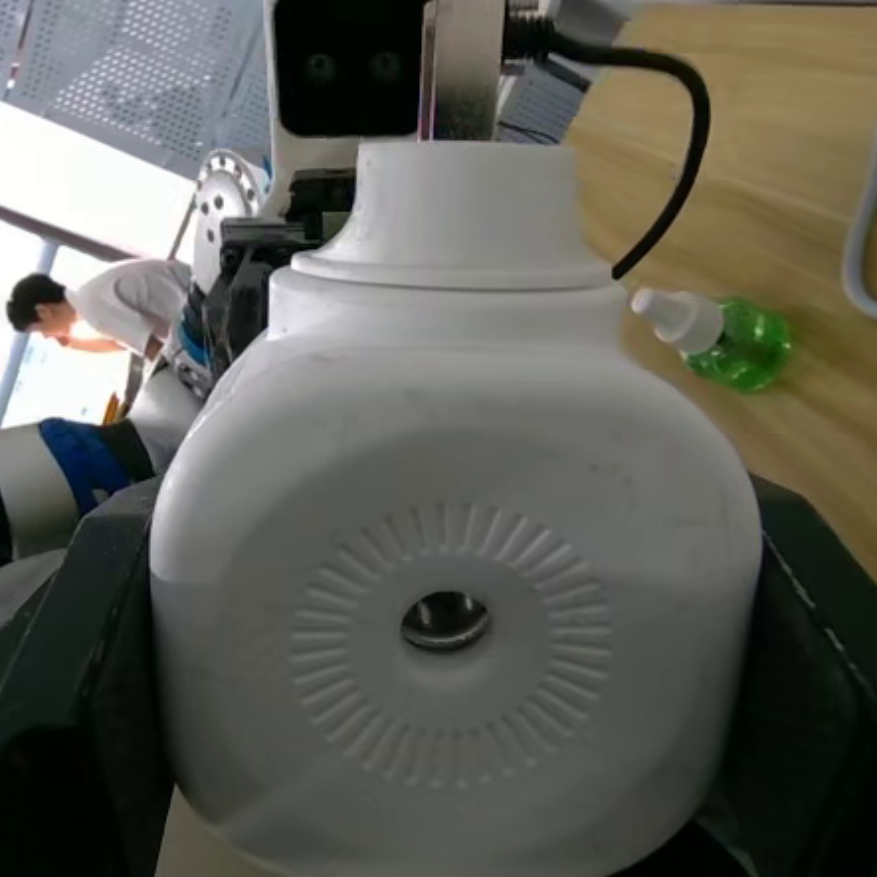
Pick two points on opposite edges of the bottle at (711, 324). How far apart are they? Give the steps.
Physical size ≈ 3.8 cm
Opposite edges: (692, 370), (723, 299)
Size in pixels = sqrt((723 - 692)^2 + (370 - 299)^2) = 77 px
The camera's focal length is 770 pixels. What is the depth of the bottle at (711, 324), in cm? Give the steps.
Distance from the camera = focal length * physical size / size in pixels = 770 * 3.8 / 77 = 38.0 cm
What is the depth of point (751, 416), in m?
0.39
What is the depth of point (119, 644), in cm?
6.5
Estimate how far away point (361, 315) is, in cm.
7.0
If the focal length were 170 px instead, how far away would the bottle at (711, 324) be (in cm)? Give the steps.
Distance from the camera = focal length * physical size / size in pixels = 170 * 3.8 / 77 = 8.4 cm
